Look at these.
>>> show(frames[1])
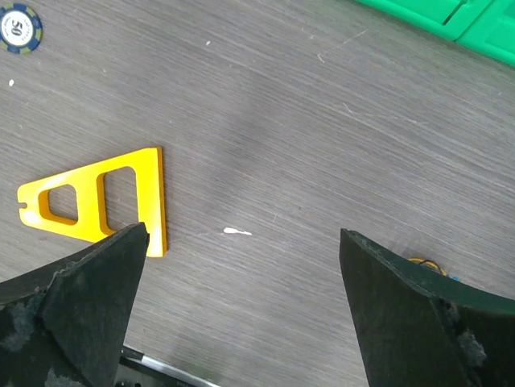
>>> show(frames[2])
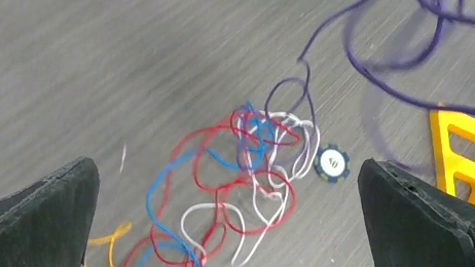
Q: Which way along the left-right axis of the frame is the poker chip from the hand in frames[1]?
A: Left
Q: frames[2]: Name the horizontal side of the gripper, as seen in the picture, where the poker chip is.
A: Right
